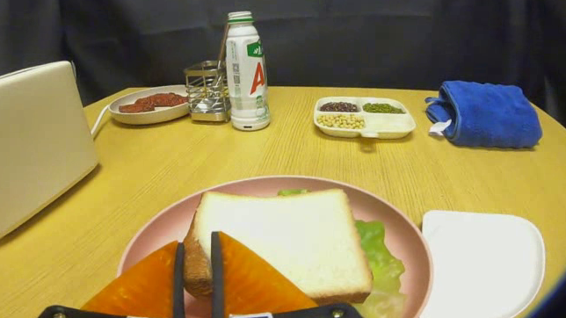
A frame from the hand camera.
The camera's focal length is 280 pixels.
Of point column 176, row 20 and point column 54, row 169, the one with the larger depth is point column 176, row 20.
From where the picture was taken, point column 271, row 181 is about 26.0 cm away.
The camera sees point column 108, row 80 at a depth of 74.2 cm.
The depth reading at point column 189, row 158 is 35.7 cm.
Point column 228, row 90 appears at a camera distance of 45.4 cm.
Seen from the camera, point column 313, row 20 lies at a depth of 61.9 cm.
